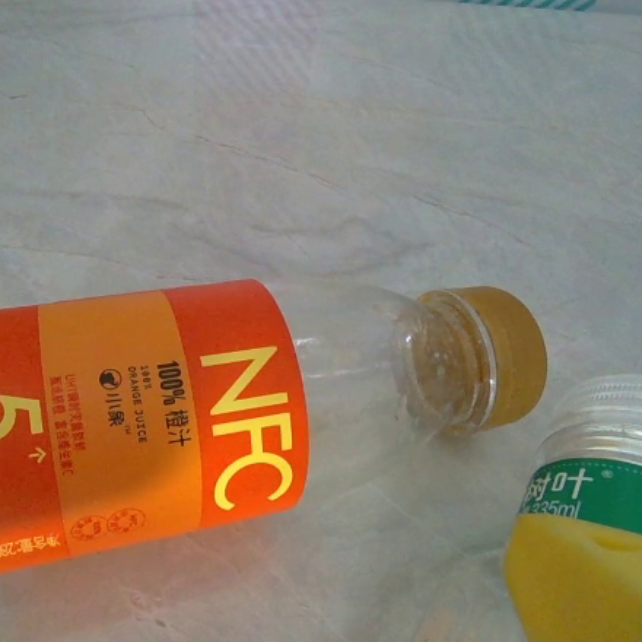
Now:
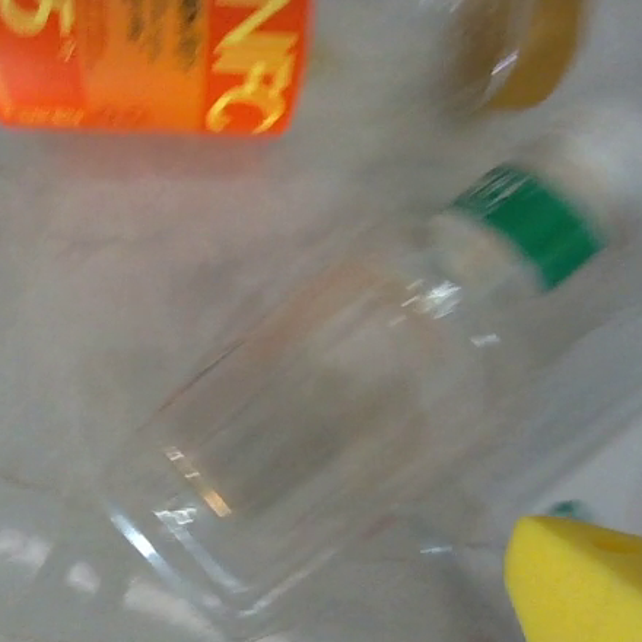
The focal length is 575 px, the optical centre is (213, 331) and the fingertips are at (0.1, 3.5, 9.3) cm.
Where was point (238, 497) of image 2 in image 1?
out of view
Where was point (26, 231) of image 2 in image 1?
out of view
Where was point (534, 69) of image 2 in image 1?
[516, 380]
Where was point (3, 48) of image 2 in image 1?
out of view
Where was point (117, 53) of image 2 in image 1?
[98, 443]
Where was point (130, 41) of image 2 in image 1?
[111, 428]
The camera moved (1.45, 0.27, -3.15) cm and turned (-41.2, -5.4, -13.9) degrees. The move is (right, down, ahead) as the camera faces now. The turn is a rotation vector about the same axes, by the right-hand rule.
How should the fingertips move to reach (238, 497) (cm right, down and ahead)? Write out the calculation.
Same point in image 1: out of view, so can't triangulate
Depth by eye ≈ 18.8 cm
Right of the camera = (x − centre x) × depth / focal length = (238 − 213) × 18.8 / 575 = 0.8 cm
Down from the camera = (y − centre y) × depth / focal length = (497 − 331) × 18.8 / 575 = 5.4 cm
From the fingertips = (right, down, depth) − fingertips = (0.8, 5.4, 18.8) − (0.1, 3.5, 9.3) = (0.7, 1.9, 9.5) cm
Would the fingertips close on that exact spot? no
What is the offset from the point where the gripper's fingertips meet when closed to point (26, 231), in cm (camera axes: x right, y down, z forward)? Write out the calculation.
Same point in image 1: out of view, so can't triangulate
Depth by eye ≈ 18.3 cm
Right of the camera = (x − centre x) × depth / focal length = (26 − 213) × 18.3 / 575 = -6.0 cm
Down from the camera = (y − centre y) × depth / focal length = (231 − 331) × 18.3 / 575 = -3.2 cm
From the fingertips = (right, down, depth) − fingertips = (-6.0, -3.2, 18.3) − (0.1, 3.5, 9.3) = (-6.1, -6.7, 9.0) cm
Would the fingertips close on that exact spot? no
